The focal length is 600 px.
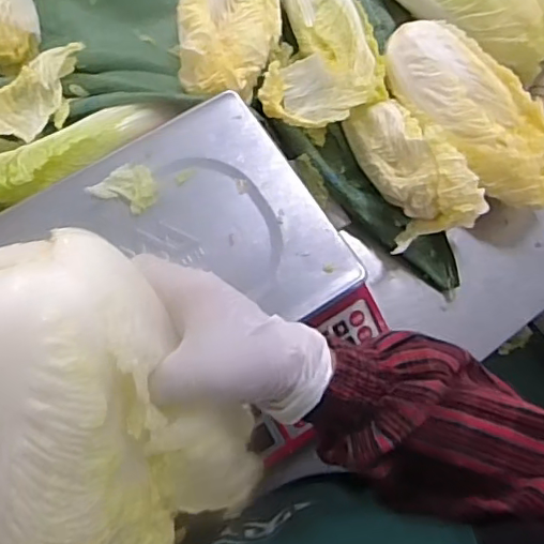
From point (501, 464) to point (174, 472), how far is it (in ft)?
0.60

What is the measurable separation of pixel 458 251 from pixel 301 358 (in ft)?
1.20

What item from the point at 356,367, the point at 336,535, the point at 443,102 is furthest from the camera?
the point at 443,102

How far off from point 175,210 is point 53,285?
0.26 meters

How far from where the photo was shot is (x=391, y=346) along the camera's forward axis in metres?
0.37

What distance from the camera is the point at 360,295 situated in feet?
1.81

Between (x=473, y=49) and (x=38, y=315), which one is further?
(x=473, y=49)

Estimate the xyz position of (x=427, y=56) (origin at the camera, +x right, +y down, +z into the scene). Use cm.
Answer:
(15.8, -22.1, 61.0)

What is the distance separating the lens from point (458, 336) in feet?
2.12

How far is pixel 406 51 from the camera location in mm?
618

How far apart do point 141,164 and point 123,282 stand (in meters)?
0.25

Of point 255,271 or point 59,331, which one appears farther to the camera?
point 255,271

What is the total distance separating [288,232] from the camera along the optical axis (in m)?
0.53

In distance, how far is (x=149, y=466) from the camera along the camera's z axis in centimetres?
31.4

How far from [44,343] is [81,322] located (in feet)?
0.06

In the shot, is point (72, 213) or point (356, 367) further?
point (72, 213)

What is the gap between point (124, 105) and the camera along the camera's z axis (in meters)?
0.60

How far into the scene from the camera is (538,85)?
0.70 meters

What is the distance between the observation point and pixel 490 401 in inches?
14.37

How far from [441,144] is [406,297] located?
16.4 centimetres

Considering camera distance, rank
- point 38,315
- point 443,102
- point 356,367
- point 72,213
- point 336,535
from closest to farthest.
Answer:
point 38,315
point 336,535
point 356,367
point 72,213
point 443,102

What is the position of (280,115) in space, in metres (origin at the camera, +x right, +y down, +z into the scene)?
(0.007, -0.158, 0.596)

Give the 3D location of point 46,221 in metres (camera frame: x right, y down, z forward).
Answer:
(-0.192, -0.044, 0.503)
